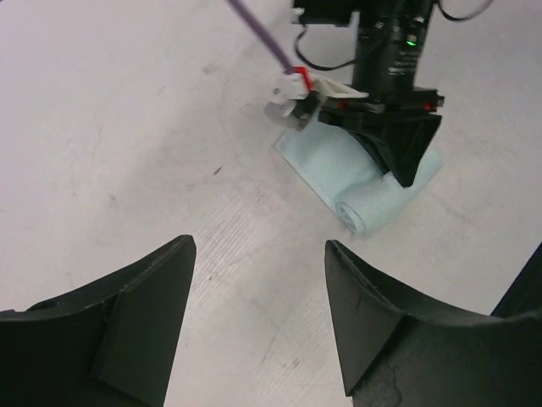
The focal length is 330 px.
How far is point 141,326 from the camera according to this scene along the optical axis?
0.091 m

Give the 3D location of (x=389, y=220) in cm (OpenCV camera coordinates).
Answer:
(13.3, 1.5, 36.9)

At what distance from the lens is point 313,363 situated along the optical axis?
36.1cm

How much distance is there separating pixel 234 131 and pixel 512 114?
34.9 cm

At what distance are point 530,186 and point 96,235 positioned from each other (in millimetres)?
516

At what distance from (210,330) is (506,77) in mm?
478

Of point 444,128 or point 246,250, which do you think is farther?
point 444,128

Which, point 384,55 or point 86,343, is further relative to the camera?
point 384,55

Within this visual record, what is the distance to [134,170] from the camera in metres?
0.385

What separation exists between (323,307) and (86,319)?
333 millimetres

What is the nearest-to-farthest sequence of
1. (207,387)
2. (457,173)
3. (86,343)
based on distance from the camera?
(86,343), (207,387), (457,173)

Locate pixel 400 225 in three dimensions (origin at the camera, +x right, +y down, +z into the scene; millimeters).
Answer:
(154, 22, 388)

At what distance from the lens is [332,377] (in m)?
0.360

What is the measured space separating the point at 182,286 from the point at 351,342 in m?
0.067

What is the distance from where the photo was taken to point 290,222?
1.257 ft

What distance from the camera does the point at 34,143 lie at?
38.4 centimetres

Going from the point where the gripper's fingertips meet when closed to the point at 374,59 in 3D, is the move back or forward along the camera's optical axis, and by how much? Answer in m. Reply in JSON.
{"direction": "forward", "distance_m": 0.133}

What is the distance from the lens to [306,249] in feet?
1.245

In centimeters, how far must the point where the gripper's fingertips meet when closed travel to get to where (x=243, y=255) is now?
23.0

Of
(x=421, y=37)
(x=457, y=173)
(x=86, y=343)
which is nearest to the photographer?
(x=86, y=343)

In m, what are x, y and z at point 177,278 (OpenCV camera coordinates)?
(-0.034, 0.027, 0.124)

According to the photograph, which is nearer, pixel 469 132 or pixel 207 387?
pixel 207 387

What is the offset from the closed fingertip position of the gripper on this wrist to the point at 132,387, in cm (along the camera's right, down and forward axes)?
(-3.1, 3.0, -6.3)

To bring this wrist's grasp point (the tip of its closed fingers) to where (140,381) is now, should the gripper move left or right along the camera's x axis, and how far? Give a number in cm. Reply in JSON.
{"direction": "left", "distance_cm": 3.1}

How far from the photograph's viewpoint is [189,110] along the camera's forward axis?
15.67 inches

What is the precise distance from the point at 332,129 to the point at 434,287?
21.8 cm

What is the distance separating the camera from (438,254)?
1.260 ft
